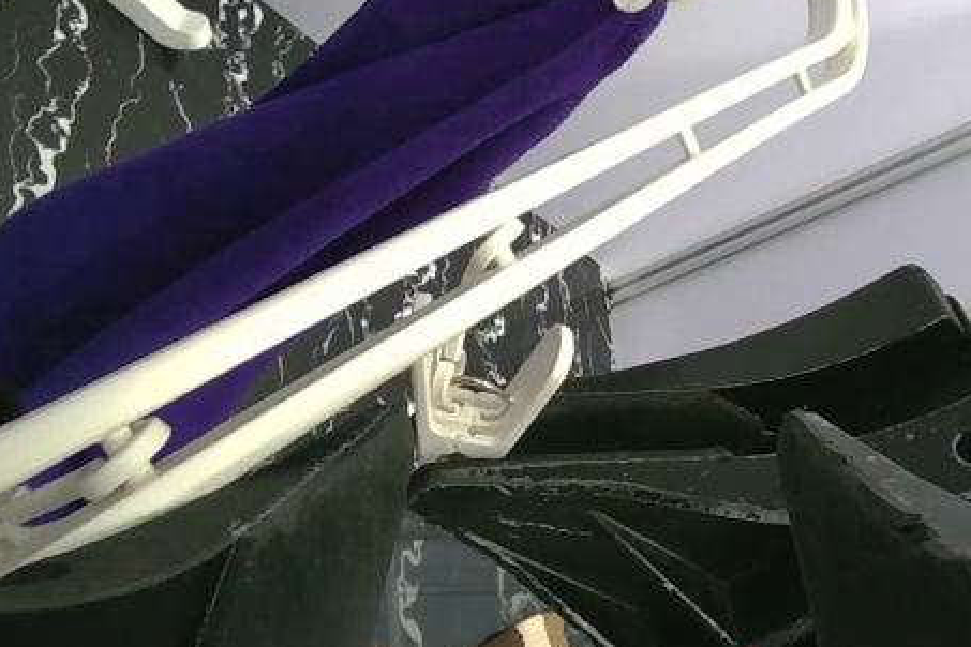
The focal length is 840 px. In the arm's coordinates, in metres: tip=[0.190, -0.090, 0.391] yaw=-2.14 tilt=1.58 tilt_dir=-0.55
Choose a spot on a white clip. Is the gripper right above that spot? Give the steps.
White clip: pixel (472, 416)
Spot straight below the gripper: (474, 478)
Error right in the picture ≈ -0.001 m
Error up in the picture ≈ 0.013 m
Picture right, in the arm's axes = (cos(yaw), sin(yaw)) = (cos(-2.14), sin(-2.14)) = (-0.539, -0.842)
Picture up, in the arm's axes = (-sin(yaw), cos(yaw)) = (0.842, -0.539)
Move = error right · picture right + error up · picture up = -0.001 · (-0.539, -0.842) + 0.013 · (0.842, -0.539) = (0.011, -0.006) m
Goal = tip + move = (0.190, -0.090) + (0.011, -0.006) = (0.201, -0.096) m
Length of the move = √(0.011² + (-0.006)²) = 0.013 m
Lined up (within 0.02 m)? 0.013 < 0.02, so yes
